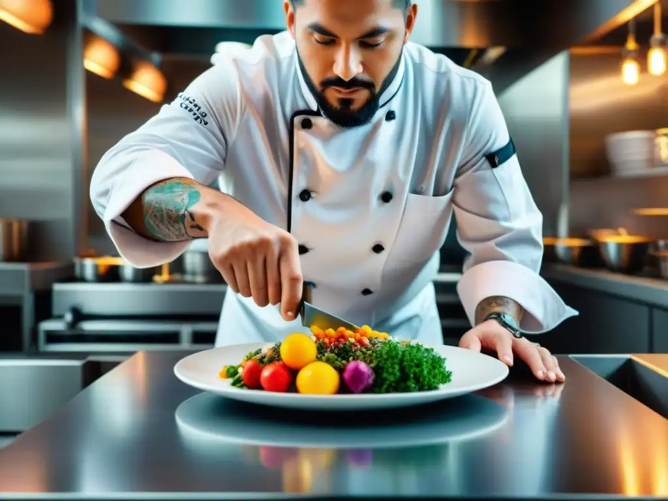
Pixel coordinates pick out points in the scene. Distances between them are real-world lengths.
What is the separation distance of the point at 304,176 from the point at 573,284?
1905mm

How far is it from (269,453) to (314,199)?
95cm

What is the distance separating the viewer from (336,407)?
81cm

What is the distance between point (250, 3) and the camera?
10.0 feet

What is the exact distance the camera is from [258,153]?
5.23 feet

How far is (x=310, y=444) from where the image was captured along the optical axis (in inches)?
28.9

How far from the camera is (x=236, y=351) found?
3.72ft

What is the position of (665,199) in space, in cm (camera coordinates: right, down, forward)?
(160, -25, 332)

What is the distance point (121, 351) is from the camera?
284cm

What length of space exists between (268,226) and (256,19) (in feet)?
7.73

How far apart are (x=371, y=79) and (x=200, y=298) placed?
1829mm

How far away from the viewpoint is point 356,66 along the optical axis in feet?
4.14

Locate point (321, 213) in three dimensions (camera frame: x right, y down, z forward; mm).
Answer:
(-30, -86, 1598)

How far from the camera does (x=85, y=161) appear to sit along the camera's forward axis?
137 inches

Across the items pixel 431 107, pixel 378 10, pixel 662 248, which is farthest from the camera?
pixel 662 248

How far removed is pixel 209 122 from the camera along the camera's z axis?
4.91ft

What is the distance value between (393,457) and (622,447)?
24cm

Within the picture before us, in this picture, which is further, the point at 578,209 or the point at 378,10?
the point at 578,209

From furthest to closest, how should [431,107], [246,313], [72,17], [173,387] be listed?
[72,17] > [246,313] > [431,107] > [173,387]

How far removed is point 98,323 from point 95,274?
0.24 metres

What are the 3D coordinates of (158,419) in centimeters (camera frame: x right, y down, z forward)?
(-21, 20, 83)

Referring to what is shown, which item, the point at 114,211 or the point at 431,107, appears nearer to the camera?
the point at 114,211

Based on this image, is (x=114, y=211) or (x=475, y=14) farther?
(x=475, y=14)
